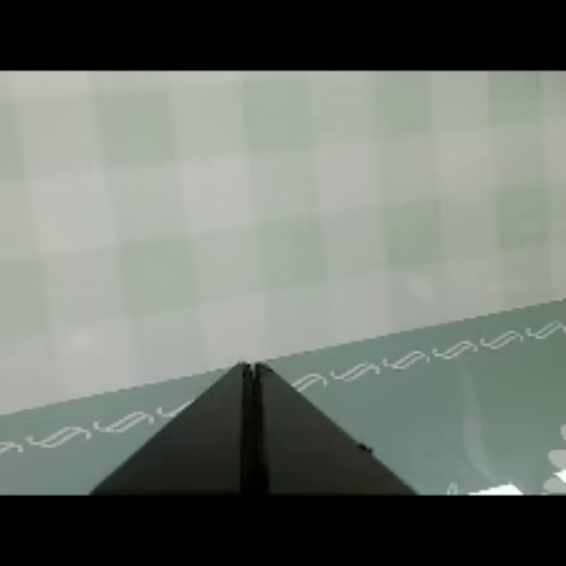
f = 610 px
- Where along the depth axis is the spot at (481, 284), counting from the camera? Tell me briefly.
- The spot at (481, 284) sits about 38.2cm away.
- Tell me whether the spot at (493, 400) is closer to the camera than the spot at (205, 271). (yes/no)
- No.
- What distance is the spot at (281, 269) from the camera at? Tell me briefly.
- 34.6cm or so.
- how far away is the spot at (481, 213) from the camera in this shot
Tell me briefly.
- Somewhere near 37.7cm.
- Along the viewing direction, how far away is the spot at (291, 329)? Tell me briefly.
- Somewhere near 35.1cm.
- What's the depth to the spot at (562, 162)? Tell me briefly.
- Depth: 38.8cm.
